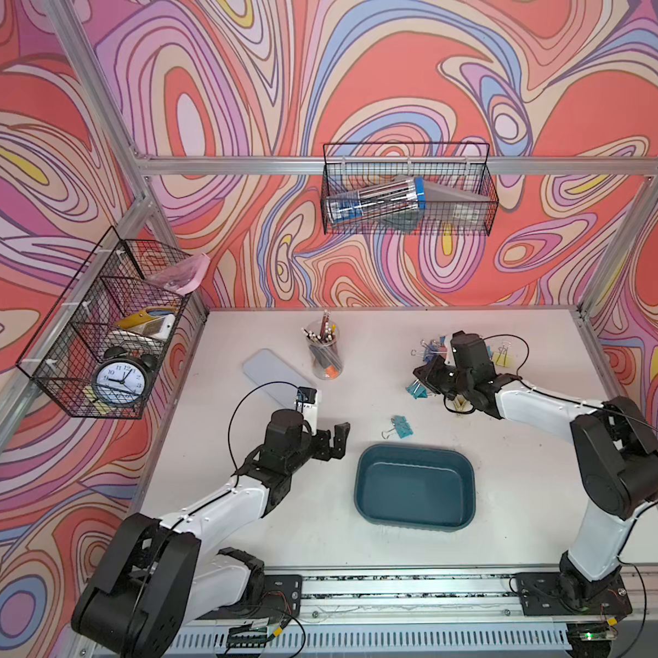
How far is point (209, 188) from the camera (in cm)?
96.7
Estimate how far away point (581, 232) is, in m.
1.078
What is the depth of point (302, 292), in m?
1.217
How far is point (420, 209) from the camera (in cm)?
81.1
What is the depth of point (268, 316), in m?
1.252
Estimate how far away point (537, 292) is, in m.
1.239
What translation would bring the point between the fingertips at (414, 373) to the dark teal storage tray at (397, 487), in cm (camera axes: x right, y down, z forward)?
-4.4, 25.0, -6.1
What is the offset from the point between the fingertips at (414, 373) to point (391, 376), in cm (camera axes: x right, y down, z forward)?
-5.1, 1.7, 12.2
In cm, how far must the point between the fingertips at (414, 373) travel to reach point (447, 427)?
16.1
